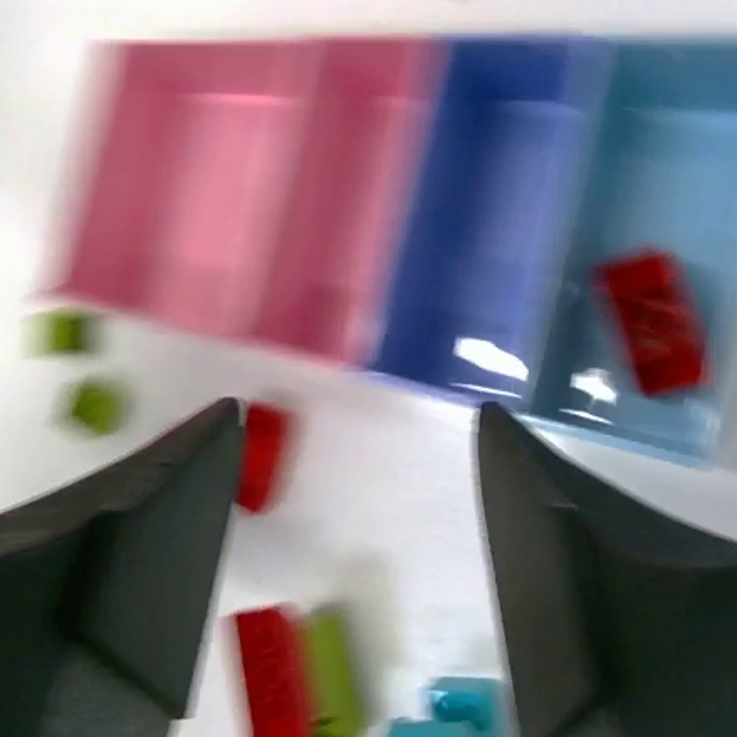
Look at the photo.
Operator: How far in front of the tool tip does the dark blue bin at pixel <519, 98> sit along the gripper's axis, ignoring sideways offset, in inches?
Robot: 9.6 in.
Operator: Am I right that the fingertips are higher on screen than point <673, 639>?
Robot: Yes.
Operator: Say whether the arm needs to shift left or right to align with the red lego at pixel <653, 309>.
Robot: Right.
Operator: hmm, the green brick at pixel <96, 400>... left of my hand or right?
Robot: Left.
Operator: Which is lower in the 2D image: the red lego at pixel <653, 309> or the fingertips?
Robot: The fingertips.
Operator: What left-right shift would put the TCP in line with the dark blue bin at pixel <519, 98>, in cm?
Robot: 7.8 cm to the right.
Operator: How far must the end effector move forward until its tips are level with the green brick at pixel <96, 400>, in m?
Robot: 0.170 m.
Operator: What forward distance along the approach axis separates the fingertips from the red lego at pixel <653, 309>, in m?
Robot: 0.110 m.
